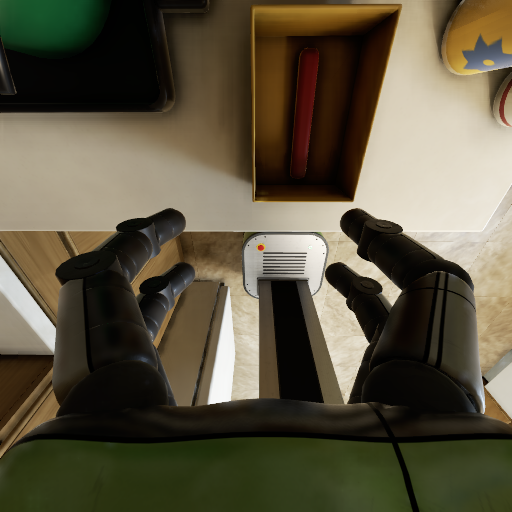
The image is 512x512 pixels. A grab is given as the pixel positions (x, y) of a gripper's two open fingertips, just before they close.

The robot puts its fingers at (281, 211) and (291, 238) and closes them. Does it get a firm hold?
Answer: No

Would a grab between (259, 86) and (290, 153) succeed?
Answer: No

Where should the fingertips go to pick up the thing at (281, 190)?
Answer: [[242, 122], [308, 122]]

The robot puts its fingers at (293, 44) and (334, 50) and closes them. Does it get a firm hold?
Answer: No

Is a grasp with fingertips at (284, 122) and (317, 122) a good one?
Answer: Yes

